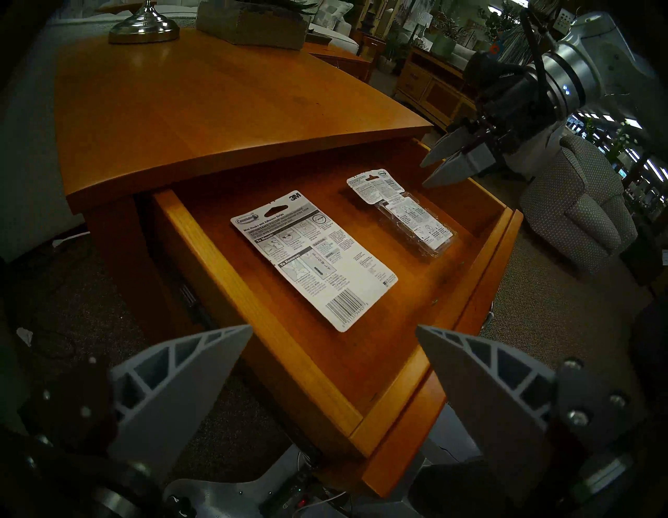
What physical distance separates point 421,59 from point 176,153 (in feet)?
11.775

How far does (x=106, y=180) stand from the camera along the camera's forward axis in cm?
13.7

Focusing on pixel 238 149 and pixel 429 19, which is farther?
pixel 429 19

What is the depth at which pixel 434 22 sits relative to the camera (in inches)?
156.93

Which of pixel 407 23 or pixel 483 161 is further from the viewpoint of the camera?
pixel 407 23

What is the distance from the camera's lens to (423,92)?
2730 millimetres

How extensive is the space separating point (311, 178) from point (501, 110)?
0.266 meters

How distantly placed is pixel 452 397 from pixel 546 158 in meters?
3.234

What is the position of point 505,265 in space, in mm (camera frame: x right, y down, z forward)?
(194, 7, 269)

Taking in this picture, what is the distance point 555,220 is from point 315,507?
84.36 inches

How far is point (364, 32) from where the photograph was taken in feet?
9.191

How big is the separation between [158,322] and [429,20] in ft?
21.122

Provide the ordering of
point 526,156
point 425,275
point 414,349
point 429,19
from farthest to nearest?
point 429,19 → point 526,156 → point 425,275 → point 414,349

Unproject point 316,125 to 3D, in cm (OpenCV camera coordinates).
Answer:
(-1.9, -15.5, 28.3)

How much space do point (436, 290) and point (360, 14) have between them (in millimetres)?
4098

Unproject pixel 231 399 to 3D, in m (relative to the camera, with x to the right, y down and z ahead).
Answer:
(-0.256, 0.347, 0.596)

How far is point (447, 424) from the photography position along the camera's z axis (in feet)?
2.060

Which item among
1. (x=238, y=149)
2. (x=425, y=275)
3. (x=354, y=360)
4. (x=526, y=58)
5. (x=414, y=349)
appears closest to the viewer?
(x=414, y=349)

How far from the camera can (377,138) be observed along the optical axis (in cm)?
35.8

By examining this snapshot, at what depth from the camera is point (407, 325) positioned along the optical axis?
0.902ft

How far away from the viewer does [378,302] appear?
282 mm

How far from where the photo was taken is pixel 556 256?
178.5cm

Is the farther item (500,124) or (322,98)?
(322,98)
